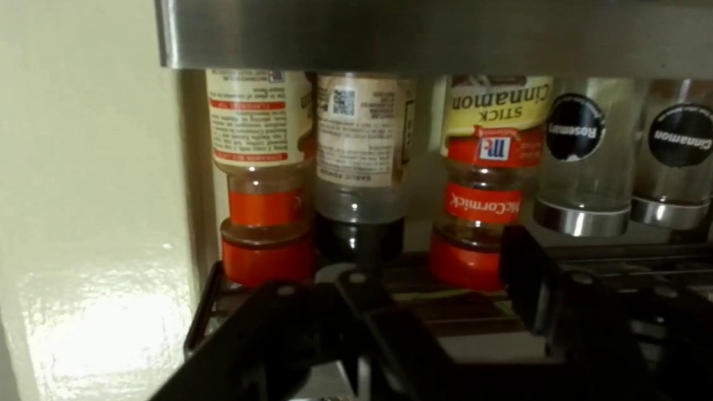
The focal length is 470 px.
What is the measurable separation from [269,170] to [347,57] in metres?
0.067

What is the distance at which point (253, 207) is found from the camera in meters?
0.201

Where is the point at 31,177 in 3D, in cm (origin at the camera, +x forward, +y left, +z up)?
(20.9, 14.6, 1.0)

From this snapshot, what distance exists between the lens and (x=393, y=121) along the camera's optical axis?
19.3cm

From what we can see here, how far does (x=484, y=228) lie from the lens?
0.685 feet

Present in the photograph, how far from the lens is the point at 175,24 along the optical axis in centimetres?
13.7

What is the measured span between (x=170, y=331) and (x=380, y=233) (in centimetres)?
12.4

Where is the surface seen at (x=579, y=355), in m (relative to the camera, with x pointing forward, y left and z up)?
(0.090, -0.043, -0.030)

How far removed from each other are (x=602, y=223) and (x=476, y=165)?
74mm

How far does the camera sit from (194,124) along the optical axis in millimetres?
216

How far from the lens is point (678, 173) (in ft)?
0.754

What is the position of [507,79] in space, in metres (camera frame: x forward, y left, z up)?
(0.182, -0.059, 0.047)

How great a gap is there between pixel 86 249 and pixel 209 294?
64mm

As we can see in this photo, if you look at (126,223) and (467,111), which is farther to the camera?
(126,223)

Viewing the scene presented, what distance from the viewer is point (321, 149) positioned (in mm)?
204

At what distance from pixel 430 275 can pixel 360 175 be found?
0.081m

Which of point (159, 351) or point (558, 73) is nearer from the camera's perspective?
point (558, 73)

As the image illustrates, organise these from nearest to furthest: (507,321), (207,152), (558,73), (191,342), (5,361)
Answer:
(558,73) < (191,342) < (507,321) < (207,152) < (5,361)

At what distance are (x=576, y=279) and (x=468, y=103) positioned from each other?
9.1cm

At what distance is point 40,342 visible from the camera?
23.7 centimetres

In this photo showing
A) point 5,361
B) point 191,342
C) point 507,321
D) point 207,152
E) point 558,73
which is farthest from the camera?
point 5,361

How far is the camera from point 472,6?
14.8cm
